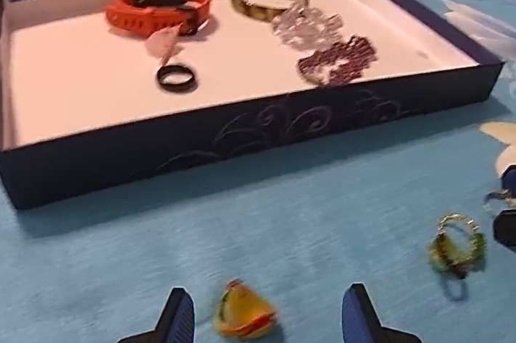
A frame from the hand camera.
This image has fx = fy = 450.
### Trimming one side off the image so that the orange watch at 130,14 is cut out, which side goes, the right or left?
left

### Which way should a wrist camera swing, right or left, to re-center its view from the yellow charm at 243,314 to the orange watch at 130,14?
left

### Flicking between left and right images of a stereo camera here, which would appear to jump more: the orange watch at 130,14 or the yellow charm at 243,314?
the yellow charm

